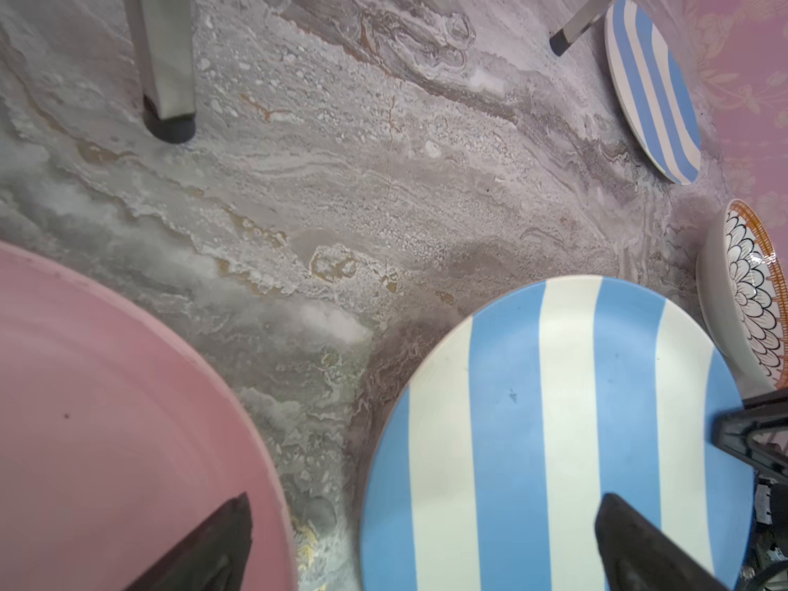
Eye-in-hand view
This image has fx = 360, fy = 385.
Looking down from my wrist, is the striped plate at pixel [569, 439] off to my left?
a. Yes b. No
b
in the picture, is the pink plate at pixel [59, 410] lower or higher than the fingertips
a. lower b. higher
b
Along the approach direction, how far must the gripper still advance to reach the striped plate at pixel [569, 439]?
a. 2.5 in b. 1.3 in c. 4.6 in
a
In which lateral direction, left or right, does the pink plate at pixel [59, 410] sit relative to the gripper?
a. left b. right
a
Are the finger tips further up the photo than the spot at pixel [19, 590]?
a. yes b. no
a
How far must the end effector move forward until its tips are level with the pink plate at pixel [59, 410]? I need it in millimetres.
18 mm
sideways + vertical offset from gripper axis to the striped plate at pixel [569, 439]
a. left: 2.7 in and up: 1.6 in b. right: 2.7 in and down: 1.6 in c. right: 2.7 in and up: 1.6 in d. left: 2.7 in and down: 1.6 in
b
